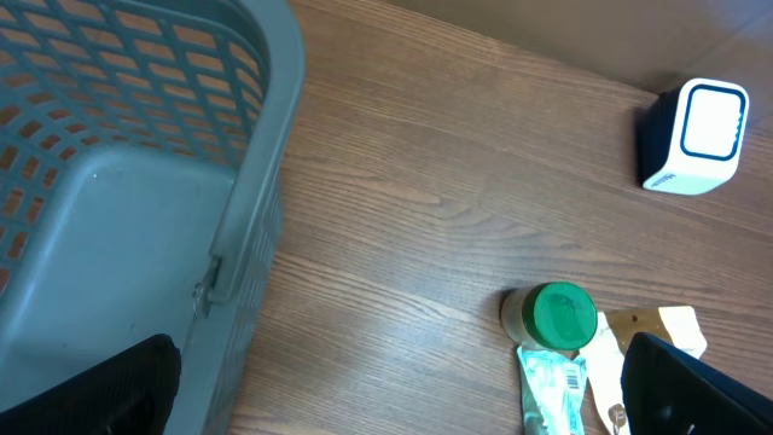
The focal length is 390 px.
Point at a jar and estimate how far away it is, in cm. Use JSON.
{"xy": [548, 309], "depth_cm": 37.6}
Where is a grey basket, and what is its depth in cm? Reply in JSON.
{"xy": [140, 146], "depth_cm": 41.9}
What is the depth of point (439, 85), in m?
0.52
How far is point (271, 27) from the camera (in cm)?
19.7
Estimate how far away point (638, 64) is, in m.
0.53
